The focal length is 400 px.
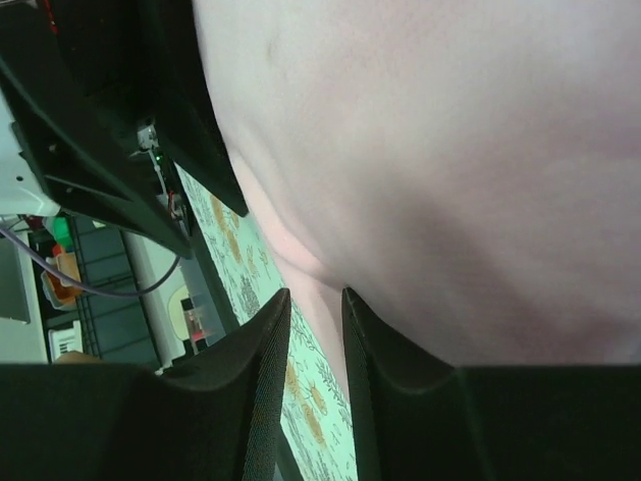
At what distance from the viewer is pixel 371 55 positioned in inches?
3.88

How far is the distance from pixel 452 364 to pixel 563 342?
1.37 inches

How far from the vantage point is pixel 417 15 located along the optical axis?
0.271 feet

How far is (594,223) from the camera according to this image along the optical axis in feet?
0.213

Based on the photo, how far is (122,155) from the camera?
179 millimetres

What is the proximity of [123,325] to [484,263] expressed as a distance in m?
2.602

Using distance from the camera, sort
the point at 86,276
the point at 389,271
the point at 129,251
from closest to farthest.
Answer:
the point at 389,271
the point at 86,276
the point at 129,251

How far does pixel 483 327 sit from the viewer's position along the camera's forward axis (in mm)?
93

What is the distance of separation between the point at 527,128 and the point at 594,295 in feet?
0.102

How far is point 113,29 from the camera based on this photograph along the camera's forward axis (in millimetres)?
182

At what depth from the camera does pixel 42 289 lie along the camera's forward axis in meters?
2.491

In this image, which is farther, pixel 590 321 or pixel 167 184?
pixel 167 184

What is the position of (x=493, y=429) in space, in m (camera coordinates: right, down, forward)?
(0.013, 0.015, 0.031)

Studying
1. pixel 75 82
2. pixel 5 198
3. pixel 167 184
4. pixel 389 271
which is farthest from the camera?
pixel 167 184

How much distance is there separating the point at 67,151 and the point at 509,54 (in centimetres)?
19.8

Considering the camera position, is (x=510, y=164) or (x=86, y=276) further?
(x=86, y=276)

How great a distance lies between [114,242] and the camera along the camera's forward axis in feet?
8.573

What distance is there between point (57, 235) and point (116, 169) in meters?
2.858

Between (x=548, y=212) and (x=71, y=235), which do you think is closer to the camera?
(x=548, y=212)

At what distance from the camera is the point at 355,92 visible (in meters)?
0.107

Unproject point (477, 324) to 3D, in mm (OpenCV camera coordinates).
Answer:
(37, 20, 94)

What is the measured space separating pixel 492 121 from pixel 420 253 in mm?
39

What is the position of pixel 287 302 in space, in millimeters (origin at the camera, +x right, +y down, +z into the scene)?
(-11, 20, 132)
